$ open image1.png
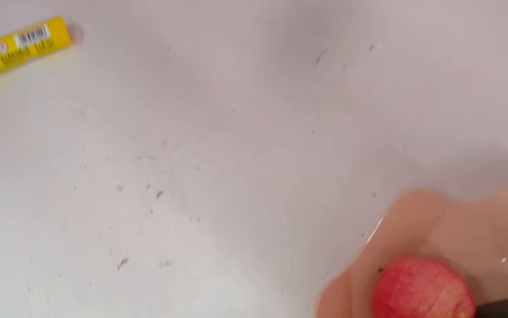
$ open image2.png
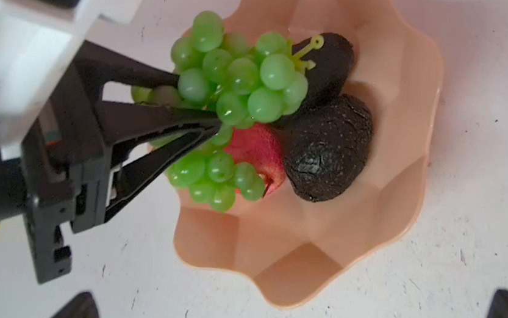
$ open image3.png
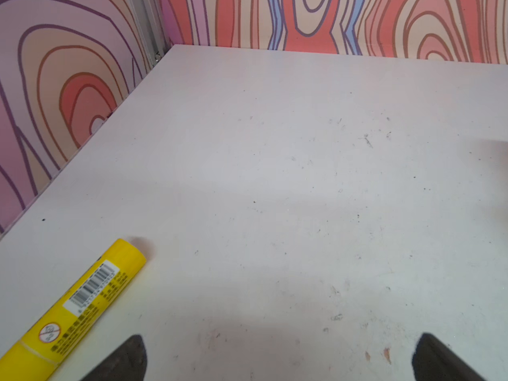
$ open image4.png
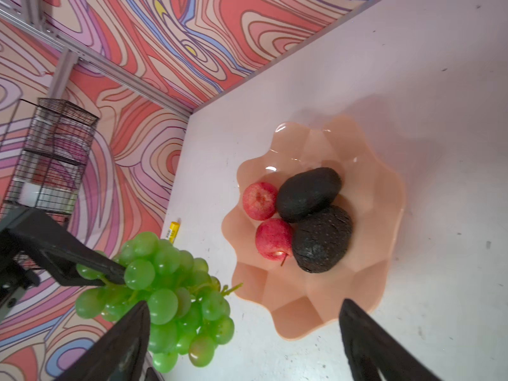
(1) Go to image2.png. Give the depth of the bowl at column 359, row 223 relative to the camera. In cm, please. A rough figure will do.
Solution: 30 cm
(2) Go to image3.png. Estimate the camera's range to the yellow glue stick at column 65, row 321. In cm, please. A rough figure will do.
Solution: 17 cm
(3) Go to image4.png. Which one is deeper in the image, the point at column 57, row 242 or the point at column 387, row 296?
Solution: the point at column 387, row 296
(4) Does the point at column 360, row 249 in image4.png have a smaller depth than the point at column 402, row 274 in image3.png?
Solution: nope
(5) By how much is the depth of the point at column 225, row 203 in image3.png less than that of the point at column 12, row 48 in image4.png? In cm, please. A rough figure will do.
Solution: 26 cm
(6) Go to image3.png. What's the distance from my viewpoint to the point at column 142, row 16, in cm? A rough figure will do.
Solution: 48 cm
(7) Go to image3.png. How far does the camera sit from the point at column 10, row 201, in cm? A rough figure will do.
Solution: 31 cm
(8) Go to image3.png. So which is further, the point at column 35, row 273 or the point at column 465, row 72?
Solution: the point at column 465, row 72
